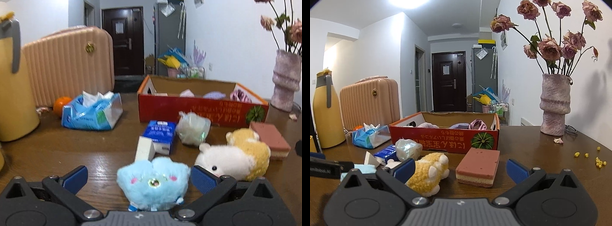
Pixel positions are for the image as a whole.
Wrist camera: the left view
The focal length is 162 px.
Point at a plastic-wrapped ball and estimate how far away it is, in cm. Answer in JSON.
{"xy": [193, 127], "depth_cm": 26.0}
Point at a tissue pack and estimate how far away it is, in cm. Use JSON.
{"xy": [93, 112], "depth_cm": 34.0}
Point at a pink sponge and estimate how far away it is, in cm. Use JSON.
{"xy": [269, 139], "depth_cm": 23.5}
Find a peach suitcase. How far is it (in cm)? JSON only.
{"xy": [69, 64], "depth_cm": 40.5}
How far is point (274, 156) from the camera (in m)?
0.224
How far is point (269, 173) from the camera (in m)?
0.203
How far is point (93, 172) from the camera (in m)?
0.235
